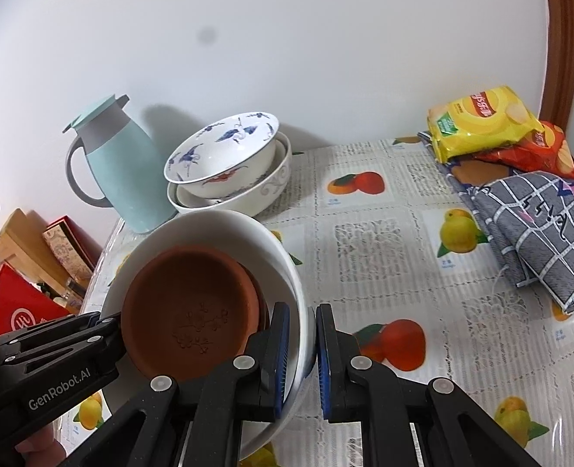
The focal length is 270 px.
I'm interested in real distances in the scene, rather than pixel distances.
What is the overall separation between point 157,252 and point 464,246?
309 millimetres

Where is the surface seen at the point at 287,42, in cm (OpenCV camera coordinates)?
(-0.5, -29.9, 34.2)

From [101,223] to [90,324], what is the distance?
649 mm

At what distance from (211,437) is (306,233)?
0.962 ft

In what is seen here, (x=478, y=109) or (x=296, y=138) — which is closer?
(x=478, y=109)

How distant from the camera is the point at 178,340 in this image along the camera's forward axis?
0.12 meters

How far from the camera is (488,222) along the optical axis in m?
0.25

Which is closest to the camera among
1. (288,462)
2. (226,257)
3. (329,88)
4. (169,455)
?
(169,455)

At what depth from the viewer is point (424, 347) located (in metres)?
0.21

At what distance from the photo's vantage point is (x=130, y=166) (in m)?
0.36

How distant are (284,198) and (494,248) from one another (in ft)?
0.97

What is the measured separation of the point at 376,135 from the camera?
17.74 inches

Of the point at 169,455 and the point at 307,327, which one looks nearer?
the point at 169,455

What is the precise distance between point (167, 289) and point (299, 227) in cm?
23.1

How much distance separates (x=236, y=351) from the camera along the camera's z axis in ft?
0.37

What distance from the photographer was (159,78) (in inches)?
14.65

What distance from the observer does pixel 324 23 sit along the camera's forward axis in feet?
1.03

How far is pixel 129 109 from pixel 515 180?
2.096 ft

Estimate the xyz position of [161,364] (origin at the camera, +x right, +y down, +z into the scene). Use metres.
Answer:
(-0.061, 0.062, 0.107)

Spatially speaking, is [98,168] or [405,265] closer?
[405,265]

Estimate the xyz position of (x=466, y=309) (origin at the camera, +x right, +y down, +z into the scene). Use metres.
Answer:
(0.180, 0.076, 0.218)

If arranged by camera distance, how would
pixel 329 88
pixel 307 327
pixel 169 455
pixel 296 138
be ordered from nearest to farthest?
1. pixel 169 455
2. pixel 307 327
3. pixel 329 88
4. pixel 296 138

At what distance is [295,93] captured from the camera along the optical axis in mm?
405
